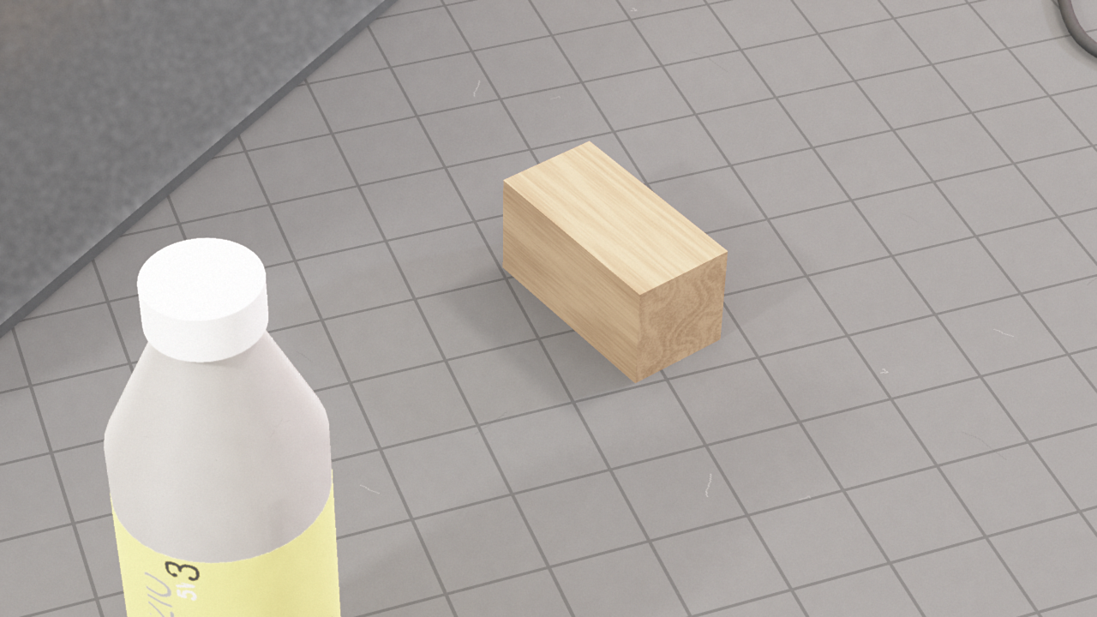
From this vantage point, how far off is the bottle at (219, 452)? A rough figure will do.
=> Estimated at 59cm.
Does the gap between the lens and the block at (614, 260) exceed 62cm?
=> Yes.
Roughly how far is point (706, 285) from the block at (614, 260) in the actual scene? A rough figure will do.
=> Somewhere around 3cm.
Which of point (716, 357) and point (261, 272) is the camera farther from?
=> Point (716, 357).
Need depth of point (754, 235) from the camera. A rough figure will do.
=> 87cm or so.
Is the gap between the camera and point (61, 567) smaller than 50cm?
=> No.
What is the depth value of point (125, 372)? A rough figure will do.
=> The depth is 81cm.
